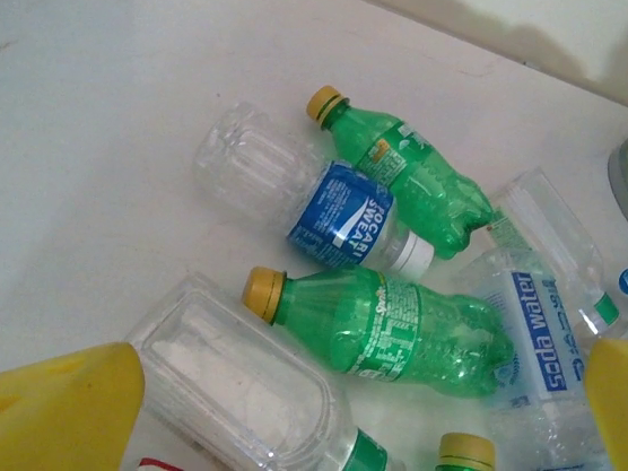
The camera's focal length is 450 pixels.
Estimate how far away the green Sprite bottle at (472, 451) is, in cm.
23.7
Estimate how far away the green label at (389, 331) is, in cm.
24.5
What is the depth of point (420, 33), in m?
0.526
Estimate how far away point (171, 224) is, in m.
0.278
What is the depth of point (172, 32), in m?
0.366
